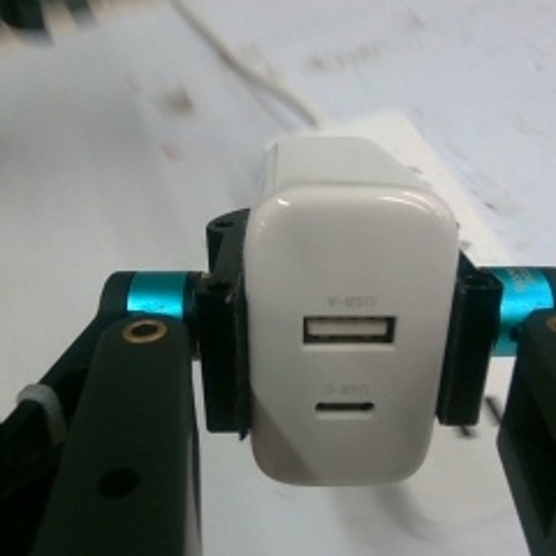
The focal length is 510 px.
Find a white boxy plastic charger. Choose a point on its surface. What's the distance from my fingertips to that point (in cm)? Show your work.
Where the fingertips would meet: pixel (326, 306), depth ~ 11.2 cm
White boxy plastic charger: pixel (350, 249), depth ~ 7.8 cm
Ahead = object depth - fingertip depth = 7.8 - 11.2 = -3.4 cm
Right of the fingertips ~ 0.1 cm
Down from the fingertips ~ -1.1 cm
Total distance = sqrt(ahead**2 + right**2 + down**2) = sqrt((-3.4)**2 + 0.1**2 + (-1.1)**2) = 3.6 cm
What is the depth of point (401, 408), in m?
0.09
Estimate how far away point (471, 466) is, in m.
0.20
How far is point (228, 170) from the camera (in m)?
0.32
